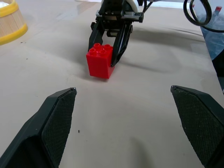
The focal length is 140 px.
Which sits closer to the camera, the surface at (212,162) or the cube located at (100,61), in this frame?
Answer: The surface at (212,162) is nearer.
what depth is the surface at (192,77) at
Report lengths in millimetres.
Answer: Its depth is about 219 mm.
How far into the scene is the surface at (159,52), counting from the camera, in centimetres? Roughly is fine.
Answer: Close to 27 cm.
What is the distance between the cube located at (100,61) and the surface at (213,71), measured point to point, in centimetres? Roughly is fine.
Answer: Looks like 19 cm.
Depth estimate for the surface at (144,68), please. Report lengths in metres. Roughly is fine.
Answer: 0.24 m, roughly.
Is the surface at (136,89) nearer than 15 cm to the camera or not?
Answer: No.
